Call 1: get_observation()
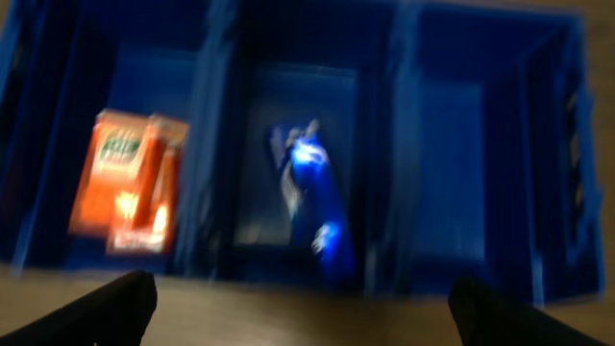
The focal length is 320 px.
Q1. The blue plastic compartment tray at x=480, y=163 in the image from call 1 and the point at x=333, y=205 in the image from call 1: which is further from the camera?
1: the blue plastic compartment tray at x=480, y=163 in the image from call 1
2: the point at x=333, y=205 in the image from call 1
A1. 1

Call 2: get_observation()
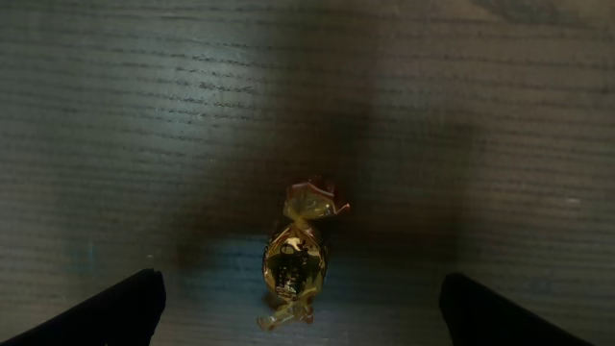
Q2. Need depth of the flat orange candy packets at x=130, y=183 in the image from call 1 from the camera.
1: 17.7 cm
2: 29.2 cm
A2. 1

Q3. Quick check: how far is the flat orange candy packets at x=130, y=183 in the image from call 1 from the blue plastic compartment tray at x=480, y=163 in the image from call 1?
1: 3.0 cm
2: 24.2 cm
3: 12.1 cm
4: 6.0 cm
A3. 2

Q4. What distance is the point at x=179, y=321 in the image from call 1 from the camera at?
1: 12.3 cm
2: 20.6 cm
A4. 2

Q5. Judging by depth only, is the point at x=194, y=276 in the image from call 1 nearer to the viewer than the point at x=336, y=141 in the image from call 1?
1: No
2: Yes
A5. 2

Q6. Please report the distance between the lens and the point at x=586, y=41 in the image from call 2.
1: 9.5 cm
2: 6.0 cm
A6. 1

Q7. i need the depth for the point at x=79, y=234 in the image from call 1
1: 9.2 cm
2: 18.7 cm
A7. 2

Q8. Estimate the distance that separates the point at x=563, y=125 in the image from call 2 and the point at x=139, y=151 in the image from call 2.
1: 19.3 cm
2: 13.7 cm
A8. 2

